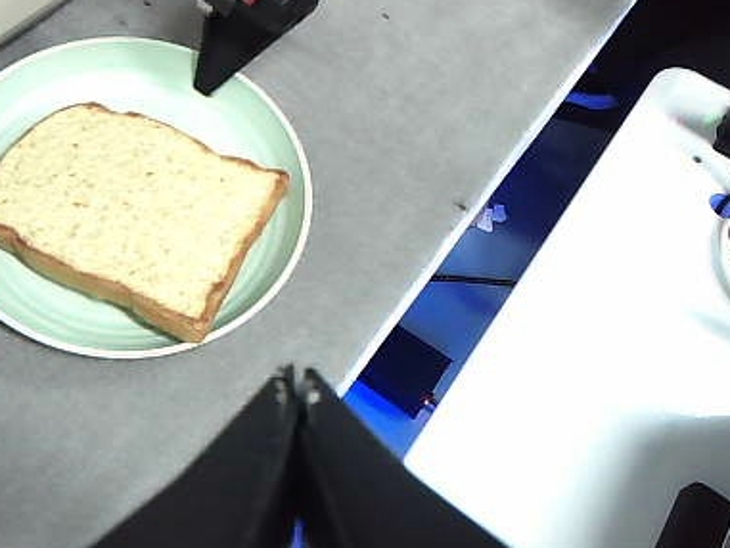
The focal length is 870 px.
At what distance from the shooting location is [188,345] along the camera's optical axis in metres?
0.429

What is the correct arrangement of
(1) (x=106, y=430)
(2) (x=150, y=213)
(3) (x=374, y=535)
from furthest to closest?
(2) (x=150, y=213) > (1) (x=106, y=430) > (3) (x=374, y=535)

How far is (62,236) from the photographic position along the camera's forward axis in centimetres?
43.5

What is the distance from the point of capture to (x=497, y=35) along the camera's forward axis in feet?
2.001

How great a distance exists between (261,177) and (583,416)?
0.216 meters

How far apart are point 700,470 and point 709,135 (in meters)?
0.238

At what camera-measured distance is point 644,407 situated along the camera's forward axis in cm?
48.8

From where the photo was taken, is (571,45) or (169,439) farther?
(571,45)

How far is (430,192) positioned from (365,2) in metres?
0.161

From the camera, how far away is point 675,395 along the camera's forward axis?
495 millimetres

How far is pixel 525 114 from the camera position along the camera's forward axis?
0.579m

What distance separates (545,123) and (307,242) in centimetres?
19.6

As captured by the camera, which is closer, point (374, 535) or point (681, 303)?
point (374, 535)

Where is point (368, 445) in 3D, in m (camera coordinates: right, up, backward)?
(0.000, -0.020, -0.104)

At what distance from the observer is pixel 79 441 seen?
41.4 centimetres

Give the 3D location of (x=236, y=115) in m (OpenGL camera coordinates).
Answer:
(-0.076, 0.094, -0.510)

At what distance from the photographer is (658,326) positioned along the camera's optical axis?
0.515 meters

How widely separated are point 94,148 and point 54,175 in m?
0.028

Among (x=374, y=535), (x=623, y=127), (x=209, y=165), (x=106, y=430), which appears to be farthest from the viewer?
(x=623, y=127)

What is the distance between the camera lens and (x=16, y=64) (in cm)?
47.0

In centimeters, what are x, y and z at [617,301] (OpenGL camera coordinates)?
(14.5, -1.5, -51.8)

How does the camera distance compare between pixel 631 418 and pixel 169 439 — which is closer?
pixel 169 439

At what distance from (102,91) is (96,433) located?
0.204m
